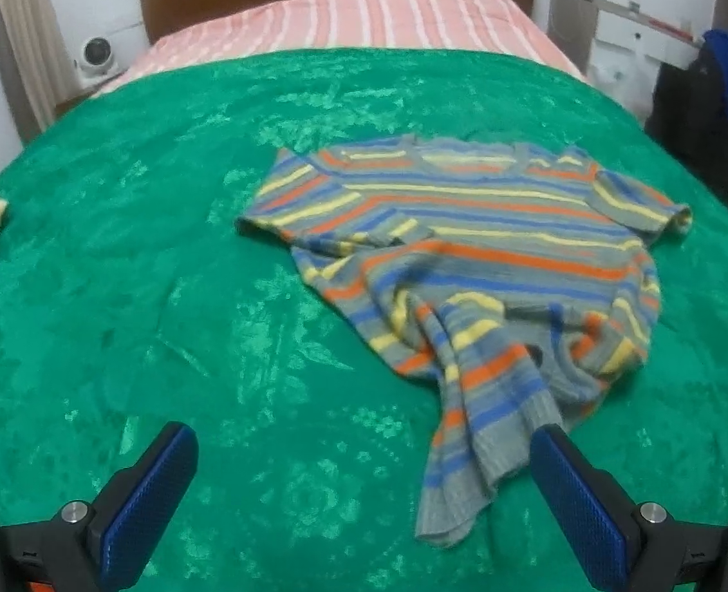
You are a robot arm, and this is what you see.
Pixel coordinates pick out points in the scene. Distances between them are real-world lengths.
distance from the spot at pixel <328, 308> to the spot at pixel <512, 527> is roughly 20 centimetres
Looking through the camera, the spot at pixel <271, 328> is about 29 centimetres away.
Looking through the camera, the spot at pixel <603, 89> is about 128 centimetres away.
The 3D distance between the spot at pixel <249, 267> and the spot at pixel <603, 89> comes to 169 centimetres.
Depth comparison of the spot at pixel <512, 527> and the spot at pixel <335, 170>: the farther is the spot at pixel <335, 170>.
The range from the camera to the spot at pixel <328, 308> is 30 centimetres.
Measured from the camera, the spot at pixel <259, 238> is 36 centimetres away.
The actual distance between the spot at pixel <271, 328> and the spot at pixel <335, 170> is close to 24 centimetres.
